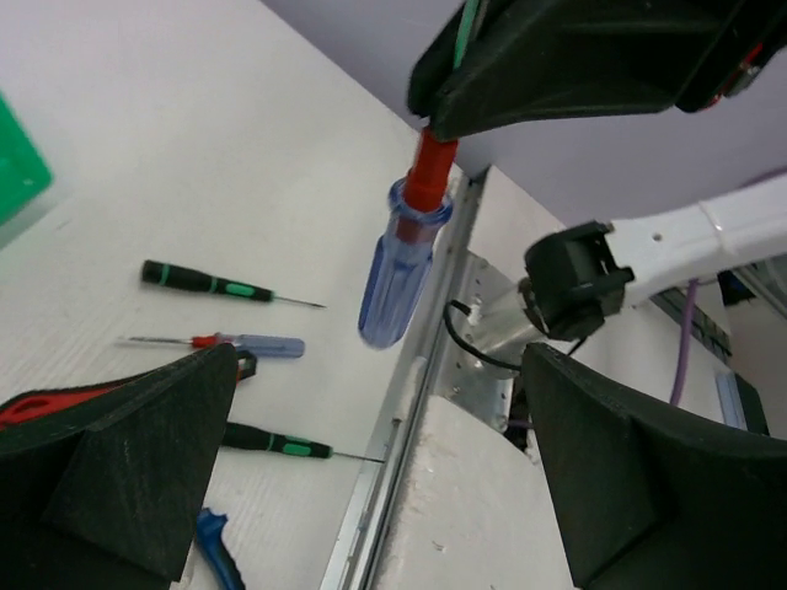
Is the tiny blue-and-red precision screwdriver seen at (x=252, y=346) less than 0.1 m from the gripper's fingertips? Reply YES or NO.
Answer:
NO
